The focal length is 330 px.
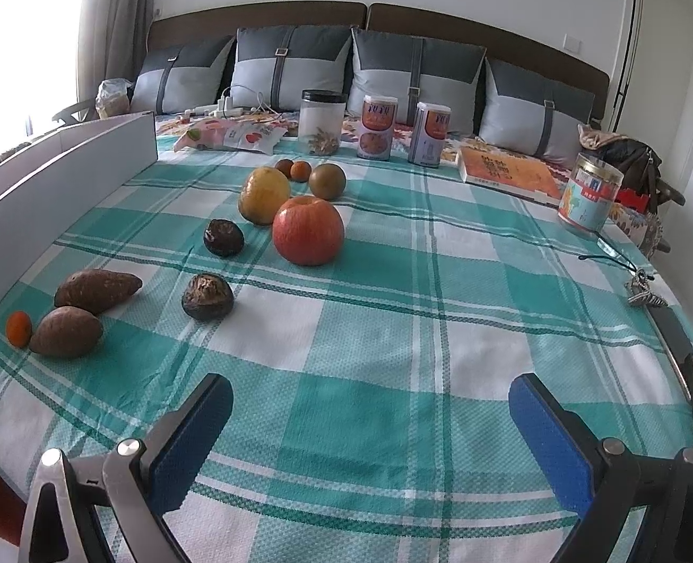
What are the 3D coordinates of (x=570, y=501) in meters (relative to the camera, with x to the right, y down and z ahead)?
(0.055, 0.056, 0.053)

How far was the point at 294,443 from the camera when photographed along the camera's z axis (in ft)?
0.563

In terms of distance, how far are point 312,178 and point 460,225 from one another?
200mm

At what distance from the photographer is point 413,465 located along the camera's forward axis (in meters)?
0.164

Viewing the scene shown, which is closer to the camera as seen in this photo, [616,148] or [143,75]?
[616,148]

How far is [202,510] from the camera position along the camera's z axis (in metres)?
0.130

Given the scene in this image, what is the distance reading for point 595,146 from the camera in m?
0.988

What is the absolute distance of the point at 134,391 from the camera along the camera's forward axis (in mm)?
179

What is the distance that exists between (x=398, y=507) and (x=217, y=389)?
11.9 cm

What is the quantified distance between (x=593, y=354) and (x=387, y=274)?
215 millimetres

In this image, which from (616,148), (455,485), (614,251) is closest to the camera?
(455,485)

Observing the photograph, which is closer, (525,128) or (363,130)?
(363,130)

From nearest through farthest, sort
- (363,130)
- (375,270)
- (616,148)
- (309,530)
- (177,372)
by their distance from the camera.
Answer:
1. (309,530)
2. (177,372)
3. (375,270)
4. (363,130)
5. (616,148)

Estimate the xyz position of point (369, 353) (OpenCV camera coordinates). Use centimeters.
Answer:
(1.6, 5.1, 23.0)

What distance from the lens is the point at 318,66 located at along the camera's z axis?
117.7cm

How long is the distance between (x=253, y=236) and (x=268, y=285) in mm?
85

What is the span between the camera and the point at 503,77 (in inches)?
43.38

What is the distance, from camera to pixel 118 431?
0.503 ft

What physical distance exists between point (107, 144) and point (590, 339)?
0.662 metres

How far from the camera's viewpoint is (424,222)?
39.3 cm

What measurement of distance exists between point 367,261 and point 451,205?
0.208 m

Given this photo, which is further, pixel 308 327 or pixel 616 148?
pixel 616 148

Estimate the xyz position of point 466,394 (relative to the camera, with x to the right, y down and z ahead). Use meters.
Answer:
(0.082, 0.078, 0.205)
